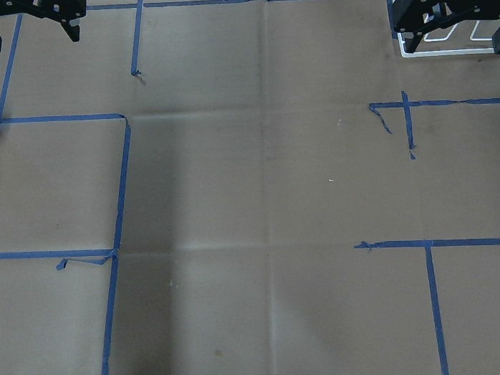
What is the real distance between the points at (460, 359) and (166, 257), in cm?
45.7
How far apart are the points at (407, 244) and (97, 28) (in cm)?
68.8
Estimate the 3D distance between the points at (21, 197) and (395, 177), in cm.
62.5
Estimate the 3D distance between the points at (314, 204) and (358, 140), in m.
0.137
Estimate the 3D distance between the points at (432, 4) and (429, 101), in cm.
43.3
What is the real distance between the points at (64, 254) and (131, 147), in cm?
20.3
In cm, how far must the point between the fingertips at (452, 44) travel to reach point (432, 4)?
7.5
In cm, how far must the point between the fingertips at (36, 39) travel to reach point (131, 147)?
32.2
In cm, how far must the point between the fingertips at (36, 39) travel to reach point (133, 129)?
32.3
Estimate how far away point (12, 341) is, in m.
0.750
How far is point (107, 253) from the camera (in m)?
0.796
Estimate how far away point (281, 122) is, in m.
0.874
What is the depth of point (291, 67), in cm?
91.4
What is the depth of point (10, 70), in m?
0.949
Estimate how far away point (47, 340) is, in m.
0.747
